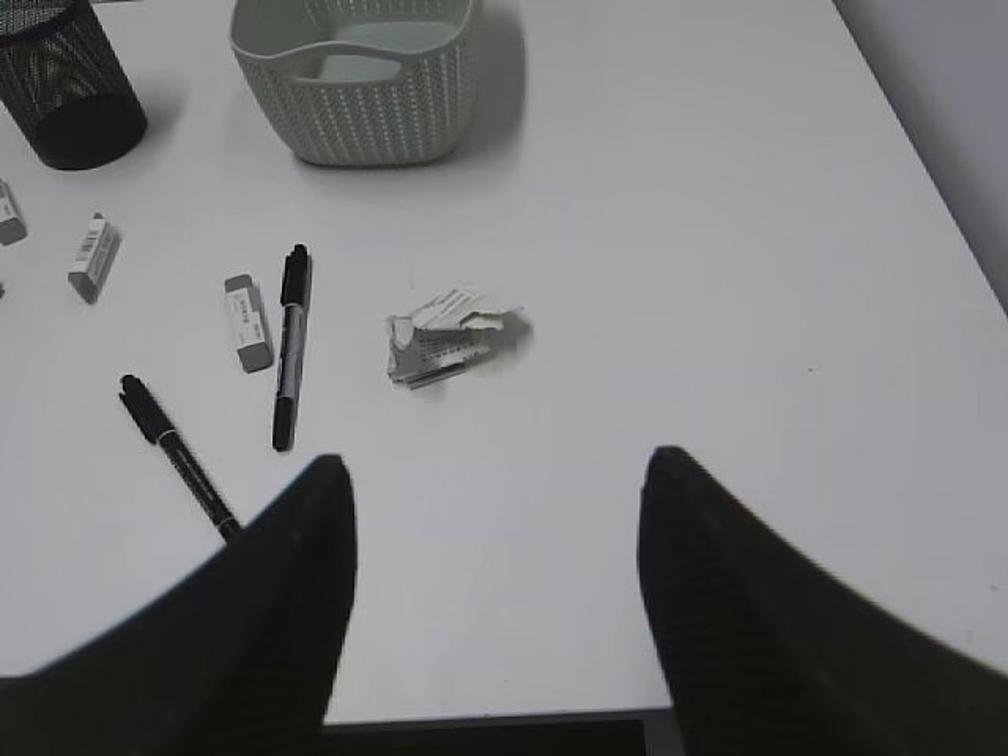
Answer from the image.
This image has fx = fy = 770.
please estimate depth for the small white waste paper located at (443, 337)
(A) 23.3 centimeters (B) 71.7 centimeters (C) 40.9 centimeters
(C)
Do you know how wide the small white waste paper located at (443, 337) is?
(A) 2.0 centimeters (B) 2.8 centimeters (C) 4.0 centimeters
(C)
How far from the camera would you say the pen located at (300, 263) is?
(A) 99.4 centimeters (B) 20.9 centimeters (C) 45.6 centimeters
(C)
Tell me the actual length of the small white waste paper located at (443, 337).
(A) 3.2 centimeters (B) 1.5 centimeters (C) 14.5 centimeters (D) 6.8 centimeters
(D)
